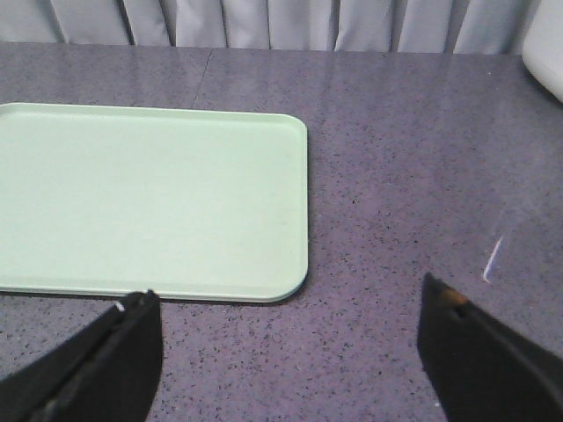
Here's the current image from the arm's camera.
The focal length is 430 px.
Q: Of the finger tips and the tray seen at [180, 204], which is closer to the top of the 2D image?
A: the tray seen at [180, 204]
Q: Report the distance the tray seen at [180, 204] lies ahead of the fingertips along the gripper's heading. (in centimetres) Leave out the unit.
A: 28.0
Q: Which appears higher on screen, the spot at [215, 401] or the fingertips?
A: the fingertips
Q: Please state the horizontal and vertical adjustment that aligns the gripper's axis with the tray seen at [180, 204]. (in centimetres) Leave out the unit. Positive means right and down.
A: [-9.7, 7.5]
